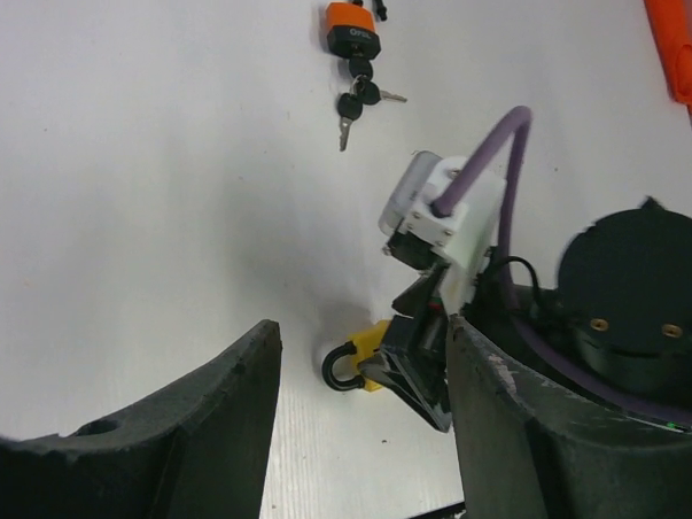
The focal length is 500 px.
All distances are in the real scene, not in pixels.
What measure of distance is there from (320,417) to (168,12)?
0.323 meters

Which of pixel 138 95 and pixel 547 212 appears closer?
pixel 138 95

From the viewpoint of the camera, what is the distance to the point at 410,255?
0.739ft

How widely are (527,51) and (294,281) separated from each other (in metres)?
0.408

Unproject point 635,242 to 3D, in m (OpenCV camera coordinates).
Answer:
(0.104, -0.006, 0.172)

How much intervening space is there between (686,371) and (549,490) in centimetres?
14.1

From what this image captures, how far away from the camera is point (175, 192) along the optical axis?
0.353 metres

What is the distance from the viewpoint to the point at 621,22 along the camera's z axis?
0.682 metres

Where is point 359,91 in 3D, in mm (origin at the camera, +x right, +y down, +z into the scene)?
(13, -148, 438)

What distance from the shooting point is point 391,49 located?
47.2 centimetres

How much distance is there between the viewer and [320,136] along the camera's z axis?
0.416m

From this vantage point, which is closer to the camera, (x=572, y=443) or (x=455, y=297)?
(x=572, y=443)

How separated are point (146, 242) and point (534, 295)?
9.75 inches

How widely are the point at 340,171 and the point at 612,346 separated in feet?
0.954

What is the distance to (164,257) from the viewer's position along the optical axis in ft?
1.118

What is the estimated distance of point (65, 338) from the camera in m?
0.305

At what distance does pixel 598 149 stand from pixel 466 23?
0.223m

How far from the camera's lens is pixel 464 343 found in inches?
4.73

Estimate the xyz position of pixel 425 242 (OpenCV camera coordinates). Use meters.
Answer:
(0.035, -0.007, 0.217)

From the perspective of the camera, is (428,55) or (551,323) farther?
(428,55)

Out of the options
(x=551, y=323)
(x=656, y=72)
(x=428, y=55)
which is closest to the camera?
(x=551, y=323)

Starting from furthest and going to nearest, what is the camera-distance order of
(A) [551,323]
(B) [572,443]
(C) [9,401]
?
1. (C) [9,401]
2. (A) [551,323]
3. (B) [572,443]

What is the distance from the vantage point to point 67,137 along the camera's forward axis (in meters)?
0.330
